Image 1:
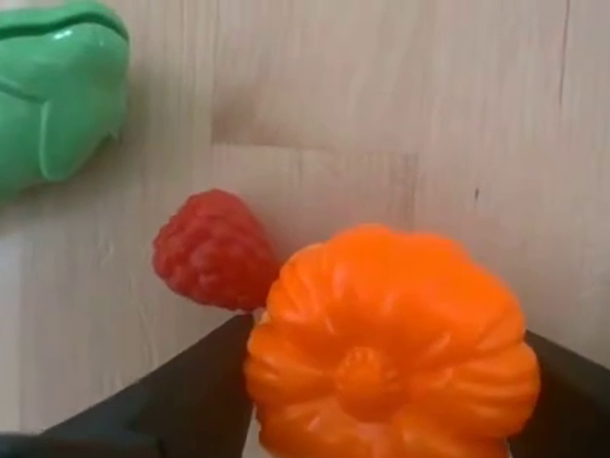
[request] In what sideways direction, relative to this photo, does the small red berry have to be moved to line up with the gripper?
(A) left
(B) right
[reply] (B)
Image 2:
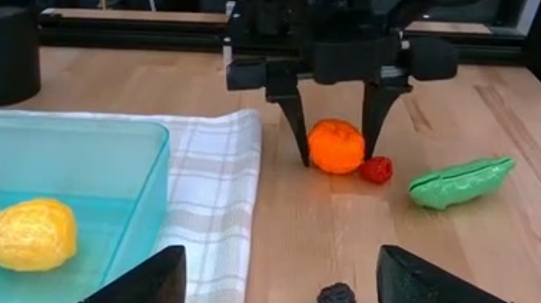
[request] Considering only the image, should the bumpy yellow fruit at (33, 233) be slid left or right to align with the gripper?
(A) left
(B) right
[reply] (B)
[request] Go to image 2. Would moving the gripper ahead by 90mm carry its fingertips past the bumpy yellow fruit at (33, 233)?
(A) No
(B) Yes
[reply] (A)
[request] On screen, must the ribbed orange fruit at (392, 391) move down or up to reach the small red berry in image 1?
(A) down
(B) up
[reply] (B)
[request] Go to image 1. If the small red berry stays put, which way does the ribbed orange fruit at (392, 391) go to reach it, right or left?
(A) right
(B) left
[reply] (B)
